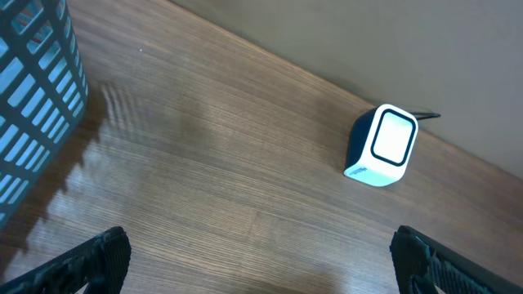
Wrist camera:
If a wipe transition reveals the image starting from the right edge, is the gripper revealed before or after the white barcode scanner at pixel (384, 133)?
after

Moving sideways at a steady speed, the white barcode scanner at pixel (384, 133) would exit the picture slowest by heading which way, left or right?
left

